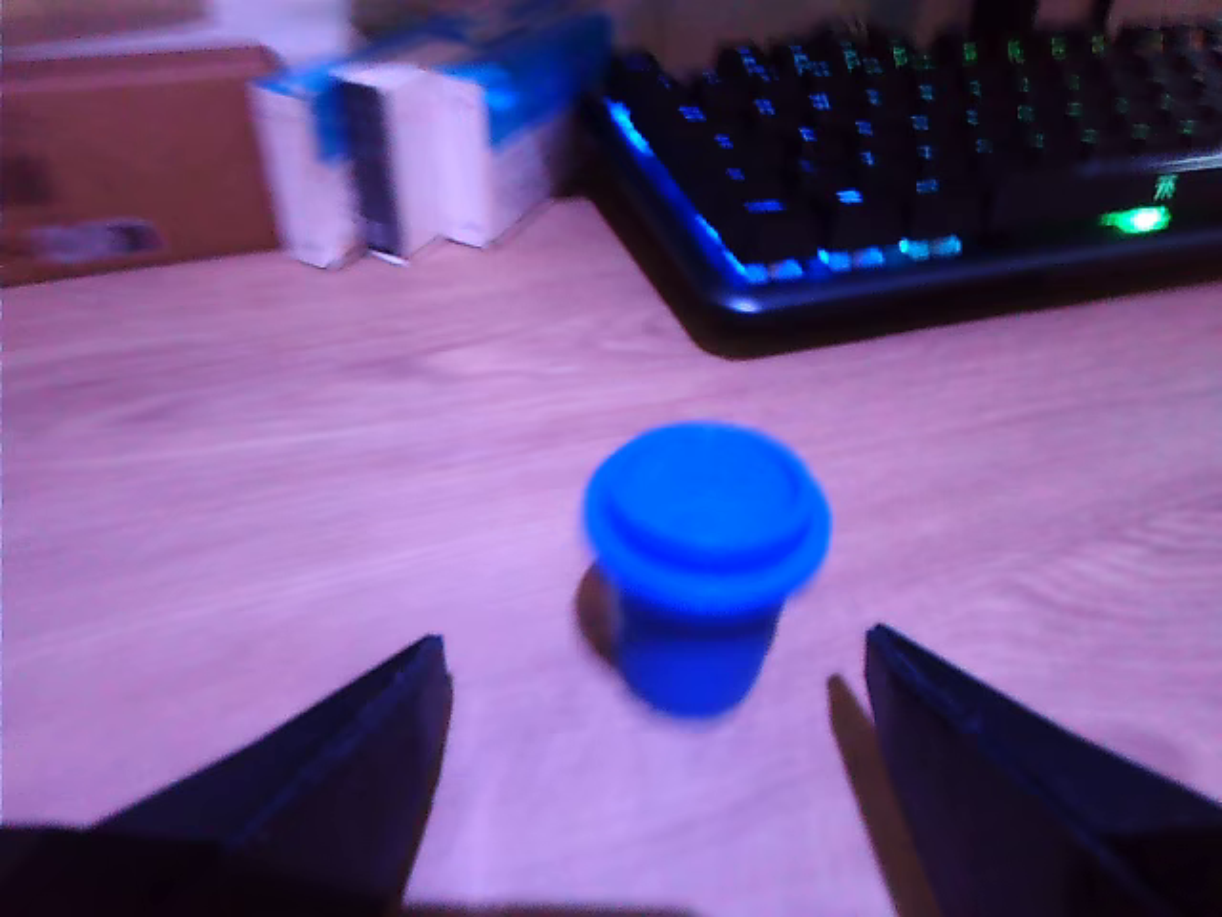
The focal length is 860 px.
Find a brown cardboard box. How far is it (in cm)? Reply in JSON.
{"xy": [128, 153], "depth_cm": 23.5}
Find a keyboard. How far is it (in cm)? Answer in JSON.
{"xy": [842, 170], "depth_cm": 23.3}
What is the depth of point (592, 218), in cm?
29.7
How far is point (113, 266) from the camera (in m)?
0.252
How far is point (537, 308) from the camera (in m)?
0.248
